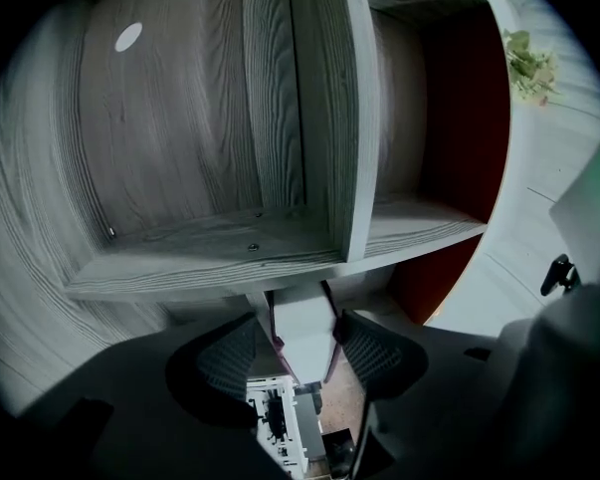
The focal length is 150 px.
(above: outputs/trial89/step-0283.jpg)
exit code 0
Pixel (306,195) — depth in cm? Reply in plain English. Roughly 17.6cm from the viewpoint.
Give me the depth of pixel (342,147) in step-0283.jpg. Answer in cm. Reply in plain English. It's roughly 6.5cm from the lens.
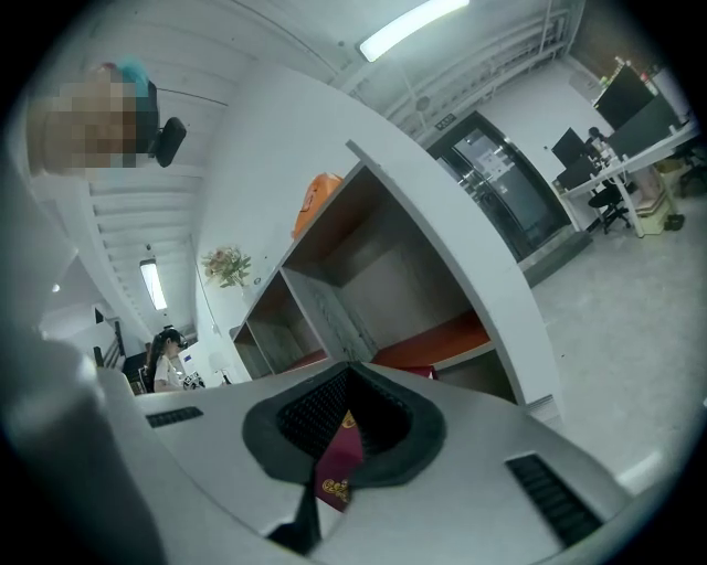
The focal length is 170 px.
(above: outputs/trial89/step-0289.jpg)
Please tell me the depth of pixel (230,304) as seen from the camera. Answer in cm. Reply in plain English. Approximately 97.2cm.
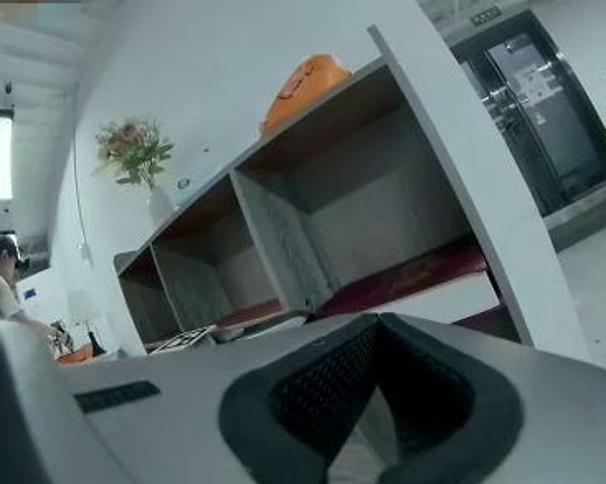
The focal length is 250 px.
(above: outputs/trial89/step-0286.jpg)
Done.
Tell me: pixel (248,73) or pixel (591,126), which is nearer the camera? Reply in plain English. Pixel (248,73) is closer.
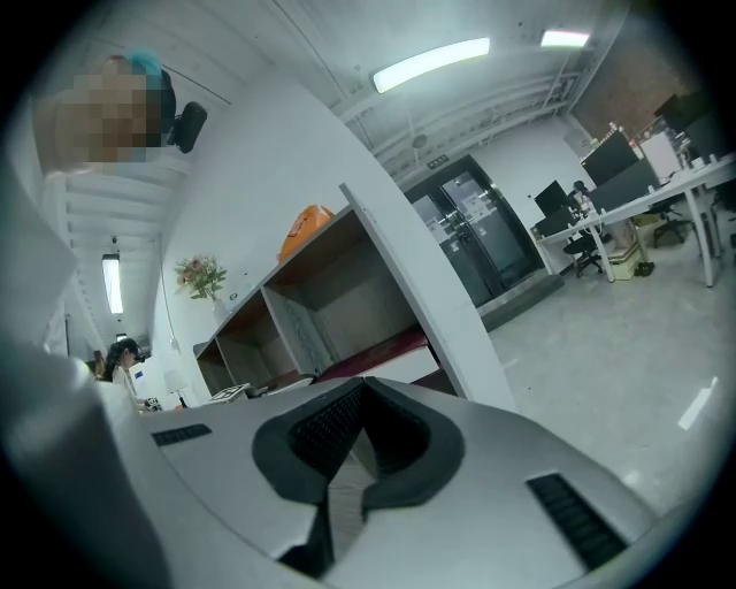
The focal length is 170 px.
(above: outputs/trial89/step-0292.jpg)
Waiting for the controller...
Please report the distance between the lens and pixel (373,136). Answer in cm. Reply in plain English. 160.4cm.
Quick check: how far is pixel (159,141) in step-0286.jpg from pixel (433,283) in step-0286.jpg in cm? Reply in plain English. Roughly 68.9cm.
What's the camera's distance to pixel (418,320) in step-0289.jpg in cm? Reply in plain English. 33.0cm, roughly.
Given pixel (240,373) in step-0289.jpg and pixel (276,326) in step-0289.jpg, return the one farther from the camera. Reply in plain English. Pixel (240,373) in step-0289.jpg is more distant.
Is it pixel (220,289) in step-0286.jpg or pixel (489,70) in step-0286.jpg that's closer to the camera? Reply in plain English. Closer: pixel (220,289) in step-0286.jpg
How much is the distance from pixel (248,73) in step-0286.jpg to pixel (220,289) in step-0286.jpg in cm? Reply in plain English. Around 49.6cm.
